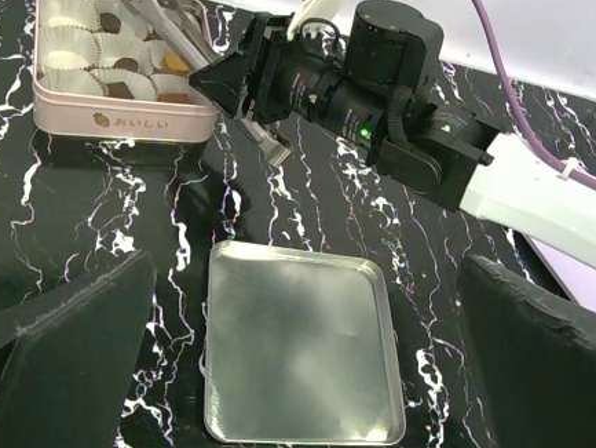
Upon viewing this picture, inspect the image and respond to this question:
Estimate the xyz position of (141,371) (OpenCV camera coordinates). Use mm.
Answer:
(-127, 119, 443)

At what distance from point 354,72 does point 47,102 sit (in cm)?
29.0

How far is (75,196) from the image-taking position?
50.6 centimetres

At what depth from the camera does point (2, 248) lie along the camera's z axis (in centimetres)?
45.5

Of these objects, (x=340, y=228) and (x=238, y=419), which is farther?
(x=340, y=228)

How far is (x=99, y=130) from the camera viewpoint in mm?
541

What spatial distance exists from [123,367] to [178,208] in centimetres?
42.1

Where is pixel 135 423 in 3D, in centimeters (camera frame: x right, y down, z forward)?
(-12.5, 15.3, 42.1)

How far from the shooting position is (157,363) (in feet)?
1.483

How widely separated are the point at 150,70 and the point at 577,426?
57.5 centimetres

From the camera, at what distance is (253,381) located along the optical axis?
1.546 ft

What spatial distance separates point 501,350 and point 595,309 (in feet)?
2.155

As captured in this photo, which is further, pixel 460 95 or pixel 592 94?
pixel 592 94

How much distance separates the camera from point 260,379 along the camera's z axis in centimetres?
47.4

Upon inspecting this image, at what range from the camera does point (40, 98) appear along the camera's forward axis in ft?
1.634

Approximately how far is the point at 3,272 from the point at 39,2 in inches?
11.35

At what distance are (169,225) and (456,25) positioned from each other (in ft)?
1.973

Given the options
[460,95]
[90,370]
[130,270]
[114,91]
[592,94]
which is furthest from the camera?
[592,94]

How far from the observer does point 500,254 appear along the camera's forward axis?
2.209 feet

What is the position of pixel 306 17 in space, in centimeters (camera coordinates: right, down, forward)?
(0.7, -17.6, 45.0)

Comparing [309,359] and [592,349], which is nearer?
[592,349]

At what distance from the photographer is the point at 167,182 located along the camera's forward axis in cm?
55.2

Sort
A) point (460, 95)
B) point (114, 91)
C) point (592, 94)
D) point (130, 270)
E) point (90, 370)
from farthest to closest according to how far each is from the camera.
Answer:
point (592, 94)
point (460, 95)
point (114, 91)
point (130, 270)
point (90, 370)
